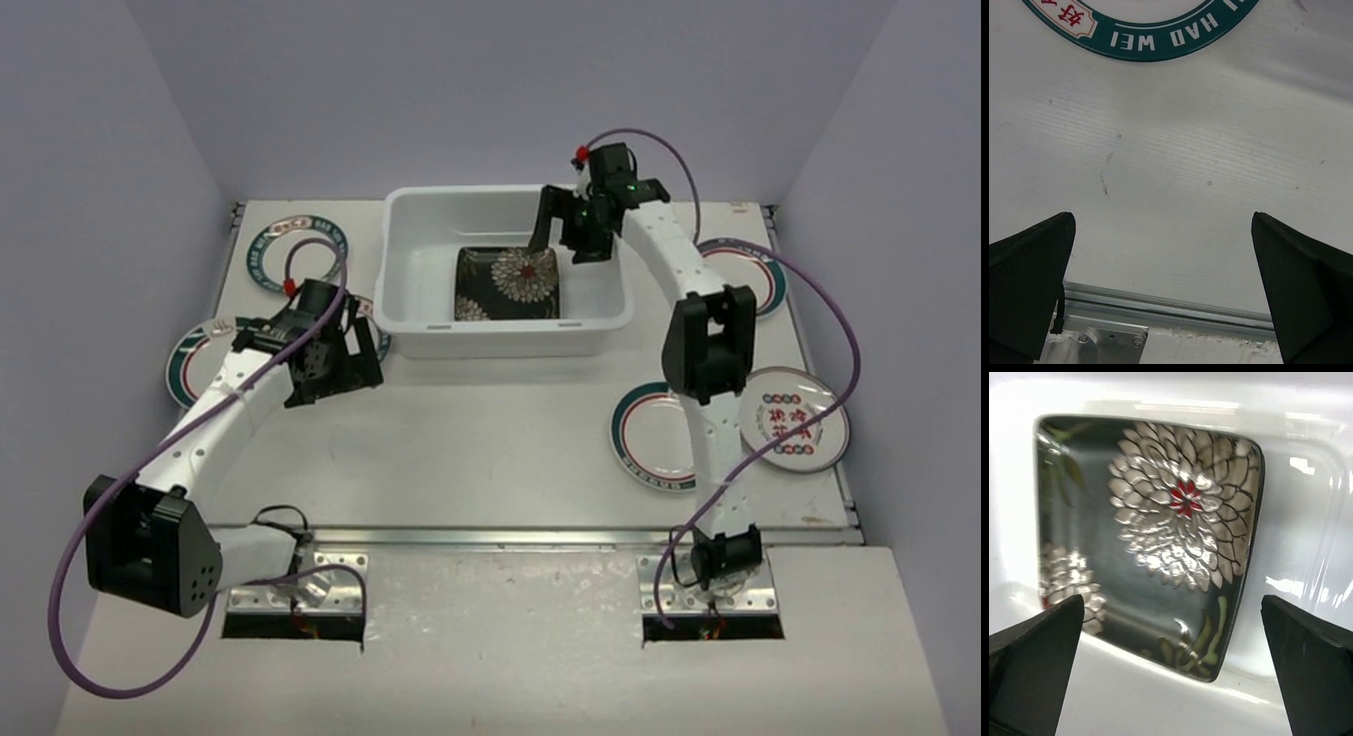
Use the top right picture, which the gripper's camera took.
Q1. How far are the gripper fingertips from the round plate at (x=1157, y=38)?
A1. 5.4 inches

